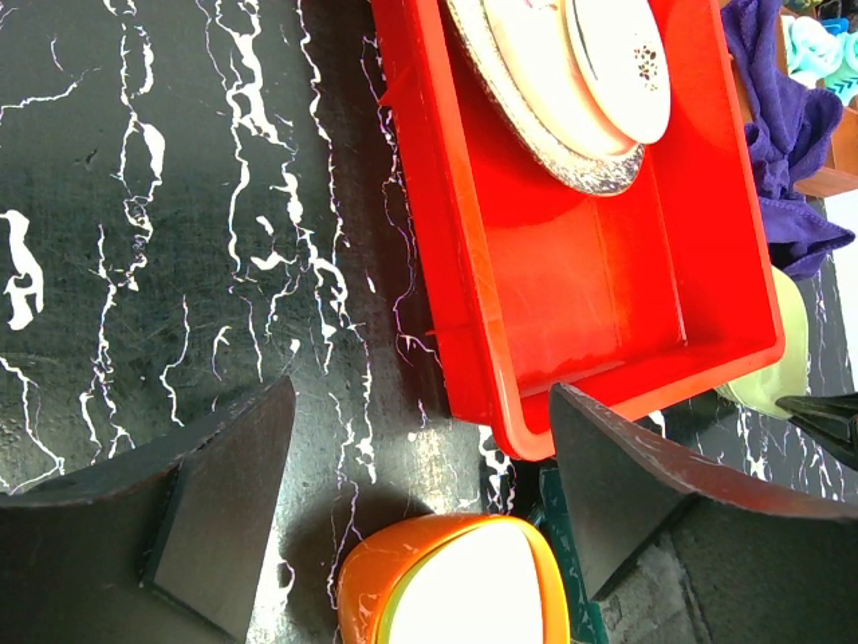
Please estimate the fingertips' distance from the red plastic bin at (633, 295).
33.5 cm

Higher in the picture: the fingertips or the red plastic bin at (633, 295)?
the red plastic bin at (633, 295)

